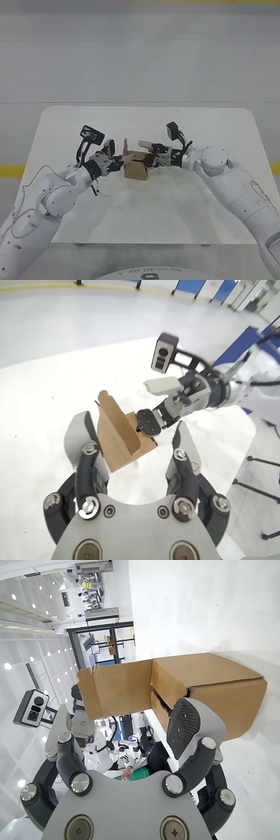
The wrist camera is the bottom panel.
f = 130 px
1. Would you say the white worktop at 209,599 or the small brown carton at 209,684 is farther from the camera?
The white worktop.
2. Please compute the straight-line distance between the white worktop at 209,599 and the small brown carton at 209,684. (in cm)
Approximately 13.0 cm.
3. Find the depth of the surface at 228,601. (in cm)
Approximately 13.4 cm.
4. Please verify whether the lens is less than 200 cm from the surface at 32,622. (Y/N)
N.
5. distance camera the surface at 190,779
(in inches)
Approximately 2.6 in.
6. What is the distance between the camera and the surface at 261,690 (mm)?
Approximately 116 mm.
